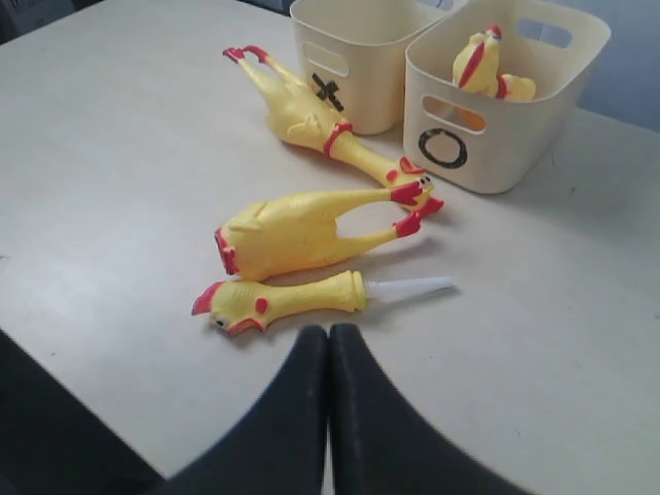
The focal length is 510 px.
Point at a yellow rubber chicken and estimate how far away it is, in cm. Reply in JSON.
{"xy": [285, 234], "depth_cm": 50.1}
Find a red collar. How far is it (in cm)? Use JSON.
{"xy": [340, 128], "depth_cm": 62.7}
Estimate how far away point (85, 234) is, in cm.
59.3
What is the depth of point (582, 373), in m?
0.463
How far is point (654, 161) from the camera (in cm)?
66.2
